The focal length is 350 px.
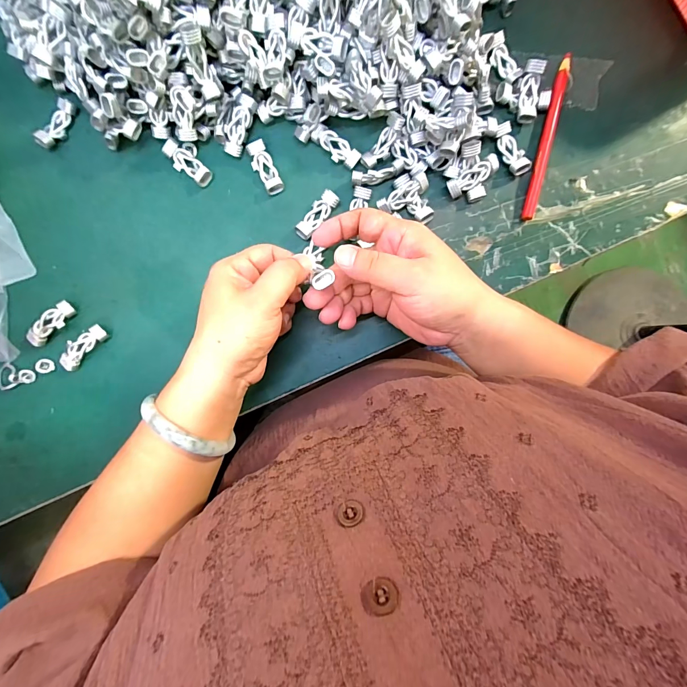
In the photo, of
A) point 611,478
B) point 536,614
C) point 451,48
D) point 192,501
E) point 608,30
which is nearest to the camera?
point 536,614

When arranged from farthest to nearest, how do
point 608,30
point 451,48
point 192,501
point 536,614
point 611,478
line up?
point 608,30 → point 451,48 → point 192,501 → point 611,478 → point 536,614

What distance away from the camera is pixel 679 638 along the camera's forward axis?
0.368 feet

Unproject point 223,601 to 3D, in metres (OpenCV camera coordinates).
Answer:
(-0.050, 0.109, 0.147)

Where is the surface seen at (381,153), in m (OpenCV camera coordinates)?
(0.032, -0.159, 0.291)

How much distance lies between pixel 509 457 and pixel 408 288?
4.30 inches

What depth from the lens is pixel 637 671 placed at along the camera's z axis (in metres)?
0.111

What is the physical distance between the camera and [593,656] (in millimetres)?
116

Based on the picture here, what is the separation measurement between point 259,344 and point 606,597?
0.653 feet

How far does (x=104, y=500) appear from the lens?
223 mm

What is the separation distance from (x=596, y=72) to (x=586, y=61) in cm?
1.3

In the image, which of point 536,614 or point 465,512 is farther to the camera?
point 465,512

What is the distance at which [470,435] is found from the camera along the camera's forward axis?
0.177 metres

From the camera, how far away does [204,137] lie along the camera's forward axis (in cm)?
29.7

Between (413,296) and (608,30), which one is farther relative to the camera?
(608,30)

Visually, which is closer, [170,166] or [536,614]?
[536,614]

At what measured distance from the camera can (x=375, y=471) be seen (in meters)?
0.181

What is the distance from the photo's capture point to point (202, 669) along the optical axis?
13.2cm

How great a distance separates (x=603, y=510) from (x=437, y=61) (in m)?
0.307

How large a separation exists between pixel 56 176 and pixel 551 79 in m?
0.437

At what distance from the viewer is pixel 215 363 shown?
0.219 meters

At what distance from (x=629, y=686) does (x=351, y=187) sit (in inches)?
12.43

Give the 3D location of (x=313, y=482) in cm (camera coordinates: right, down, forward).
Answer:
(-1.6, 7.4, 18.5)
